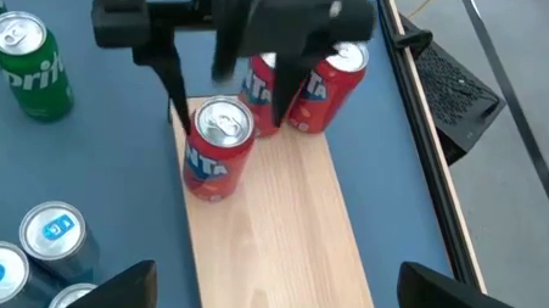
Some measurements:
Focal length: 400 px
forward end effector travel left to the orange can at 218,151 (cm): 26.0
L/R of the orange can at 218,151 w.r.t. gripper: left
